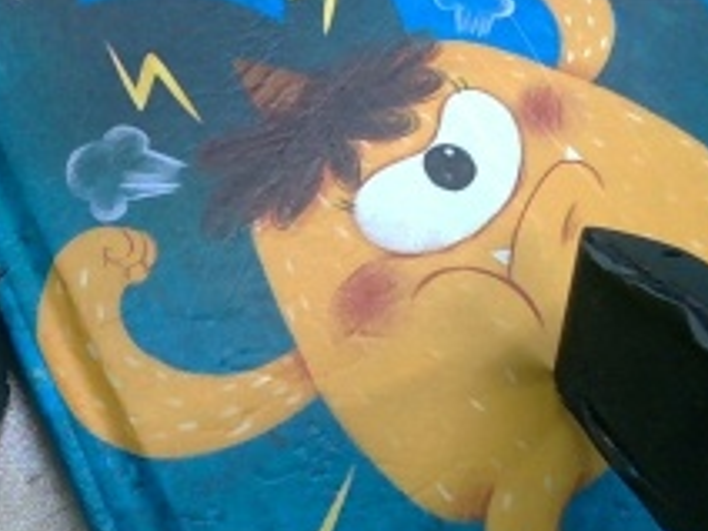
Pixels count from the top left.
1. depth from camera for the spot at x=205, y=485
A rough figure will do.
0.08 metres
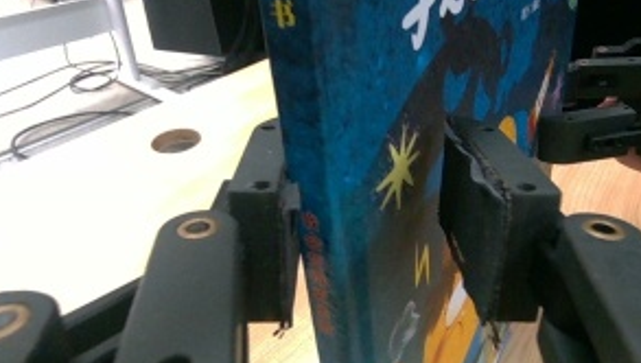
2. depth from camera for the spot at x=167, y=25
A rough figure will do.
1.99 metres
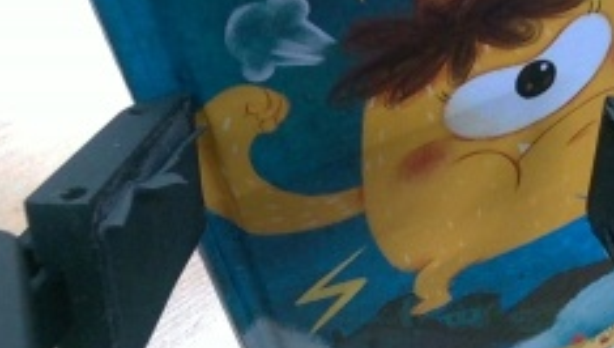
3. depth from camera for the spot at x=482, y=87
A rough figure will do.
0.10 metres
